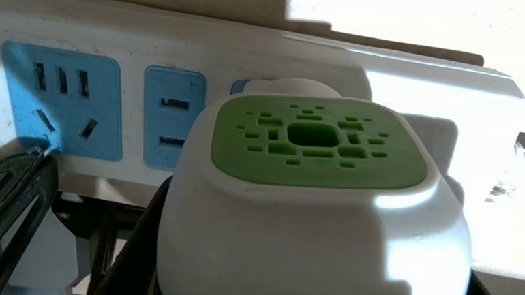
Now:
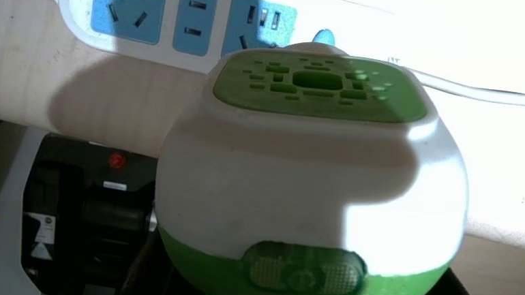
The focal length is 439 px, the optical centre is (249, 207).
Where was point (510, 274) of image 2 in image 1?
out of view
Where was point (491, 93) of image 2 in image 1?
out of view
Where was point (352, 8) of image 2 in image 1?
[498, 28]
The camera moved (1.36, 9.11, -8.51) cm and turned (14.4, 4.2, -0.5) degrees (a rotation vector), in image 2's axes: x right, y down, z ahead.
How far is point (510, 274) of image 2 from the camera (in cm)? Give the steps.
Same point in image 1: out of view, so can't triangulate
Depth by eye ≈ 112.9 cm
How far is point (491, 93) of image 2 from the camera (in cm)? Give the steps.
Same point in image 1: out of view, so can't triangulate
Depth by eye ≈ 25.6 cm
